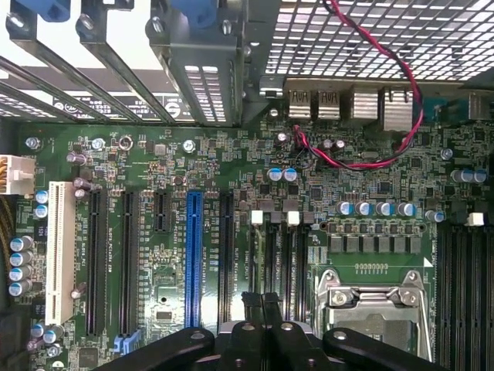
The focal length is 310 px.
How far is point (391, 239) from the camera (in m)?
0.20
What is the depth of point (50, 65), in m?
0.11
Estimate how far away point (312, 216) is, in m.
0.18
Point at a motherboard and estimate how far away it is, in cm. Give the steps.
Pixel: (182, 219)
Opposite edges: (30, 247), (437, 234)
Size in the image = √((437 − 30)² + (247 − 234)²) = 407 px
True size ≈ 26.6 cm
Distance = focal length × true size / size in the image = 310 × 26.6 / 407 = 20.3 cm
